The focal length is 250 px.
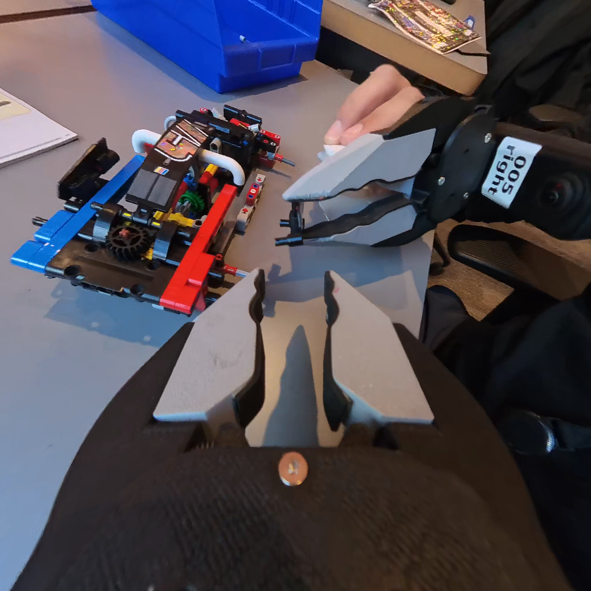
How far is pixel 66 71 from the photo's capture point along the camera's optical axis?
0.930 ft

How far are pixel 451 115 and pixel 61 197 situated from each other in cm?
23.4

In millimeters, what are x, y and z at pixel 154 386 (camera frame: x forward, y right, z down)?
(70, -40, 26)

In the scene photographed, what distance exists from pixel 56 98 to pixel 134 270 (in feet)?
0.910

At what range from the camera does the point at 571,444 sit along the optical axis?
16.3cm

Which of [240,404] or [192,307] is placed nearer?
[240,404]

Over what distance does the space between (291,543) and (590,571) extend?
22.5cm

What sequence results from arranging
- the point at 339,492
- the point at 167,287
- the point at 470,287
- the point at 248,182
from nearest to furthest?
the point at 339,492, the point at 167,287, the point at 248,182, the point at 470,287

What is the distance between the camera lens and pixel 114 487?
1.98 inches

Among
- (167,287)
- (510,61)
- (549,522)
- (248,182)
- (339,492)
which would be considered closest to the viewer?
(339,492)

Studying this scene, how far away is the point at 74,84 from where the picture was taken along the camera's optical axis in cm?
27.4

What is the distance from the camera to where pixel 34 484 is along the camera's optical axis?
118 mm

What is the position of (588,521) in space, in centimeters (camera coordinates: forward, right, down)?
(14.6, 17.3, 13.3)

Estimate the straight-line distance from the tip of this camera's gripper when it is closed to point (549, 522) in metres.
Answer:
0.226

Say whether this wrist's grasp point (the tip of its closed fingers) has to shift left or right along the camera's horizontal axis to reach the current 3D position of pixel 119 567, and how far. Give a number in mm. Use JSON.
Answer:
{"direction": "left", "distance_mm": 27}

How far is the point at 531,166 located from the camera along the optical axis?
6.18 inches

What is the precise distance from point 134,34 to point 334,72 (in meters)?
0.337

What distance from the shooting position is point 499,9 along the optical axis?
76.6 cm

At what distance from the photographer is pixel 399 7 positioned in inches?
17.82

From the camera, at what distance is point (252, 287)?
4.47 inches

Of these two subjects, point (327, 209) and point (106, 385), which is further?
point (327, 209)

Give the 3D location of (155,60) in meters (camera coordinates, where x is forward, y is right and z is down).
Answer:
(0.343, -0.194, -0.325)

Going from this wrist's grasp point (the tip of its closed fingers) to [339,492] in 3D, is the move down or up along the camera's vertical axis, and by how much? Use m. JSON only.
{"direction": "down", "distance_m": 0.052}

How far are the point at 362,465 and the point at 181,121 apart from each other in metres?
0.216

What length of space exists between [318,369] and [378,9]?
66.3cm

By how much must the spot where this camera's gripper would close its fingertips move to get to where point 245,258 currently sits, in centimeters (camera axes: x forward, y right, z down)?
(6.0, -4.3, -1.7)

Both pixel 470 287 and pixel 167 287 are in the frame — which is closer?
pixel 167 287
